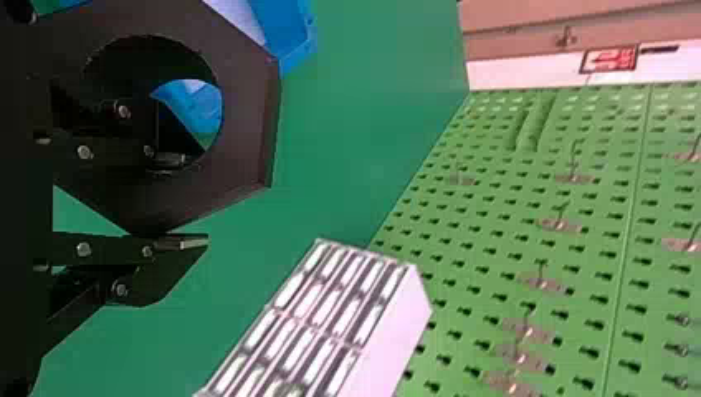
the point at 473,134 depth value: 105.3 centimeters.
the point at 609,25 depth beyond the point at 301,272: 85.1 centimeters.
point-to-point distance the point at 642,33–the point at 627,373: 145.9 centimeters.
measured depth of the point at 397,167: 92.4 centimeters.
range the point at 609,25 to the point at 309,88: 156.0 centimeters.
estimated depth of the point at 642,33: 138.3 centimeters.
